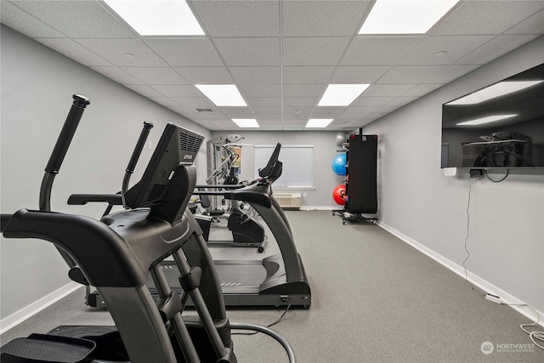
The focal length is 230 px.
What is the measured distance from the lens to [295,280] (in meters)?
2.05

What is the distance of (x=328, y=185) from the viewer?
6.91 meters

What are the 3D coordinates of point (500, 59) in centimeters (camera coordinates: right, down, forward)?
(231, -123, 231)

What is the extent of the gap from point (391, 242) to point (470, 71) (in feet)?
8.68

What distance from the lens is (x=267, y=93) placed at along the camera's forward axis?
11.2 ft

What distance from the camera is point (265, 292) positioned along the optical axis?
2.04 m

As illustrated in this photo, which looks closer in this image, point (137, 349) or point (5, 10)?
point (137, 349)

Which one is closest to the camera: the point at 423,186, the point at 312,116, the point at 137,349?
the point at 137,349

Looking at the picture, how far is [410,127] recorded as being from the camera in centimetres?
394

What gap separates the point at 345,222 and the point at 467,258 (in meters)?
2.64

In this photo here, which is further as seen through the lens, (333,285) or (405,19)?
(333,285)

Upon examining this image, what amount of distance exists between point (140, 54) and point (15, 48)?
897 millimetres

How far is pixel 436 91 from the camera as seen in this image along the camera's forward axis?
323cm

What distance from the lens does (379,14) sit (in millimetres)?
1678

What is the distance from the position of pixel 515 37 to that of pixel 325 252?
3.01 metres

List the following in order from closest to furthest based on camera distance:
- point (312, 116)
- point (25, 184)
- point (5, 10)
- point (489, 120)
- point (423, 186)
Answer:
point (5, 10) → point (25, 184) → point (489, 120) → point (423, 186) → point (312, 116)

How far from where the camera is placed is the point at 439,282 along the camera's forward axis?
8.30 ft

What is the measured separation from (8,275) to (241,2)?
274 centimetres

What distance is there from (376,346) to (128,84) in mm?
3914

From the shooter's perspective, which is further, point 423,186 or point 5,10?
point 423,186

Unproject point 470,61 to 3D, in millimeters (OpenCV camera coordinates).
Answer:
(2090, -1262, 2398)

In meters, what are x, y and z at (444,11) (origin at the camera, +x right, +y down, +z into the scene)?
(1.24, -1.23, 1.65)

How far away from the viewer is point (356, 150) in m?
5.13
